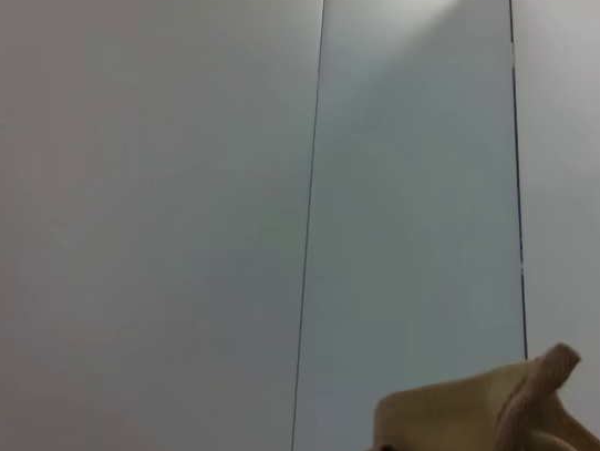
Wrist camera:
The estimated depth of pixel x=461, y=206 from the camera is 88.8 cm.
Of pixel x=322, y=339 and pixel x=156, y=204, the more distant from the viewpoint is pixel x=322, y=339.
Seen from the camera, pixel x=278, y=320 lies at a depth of 62.6 cm.
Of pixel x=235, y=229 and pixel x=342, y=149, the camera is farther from pixel x=342, y=149.
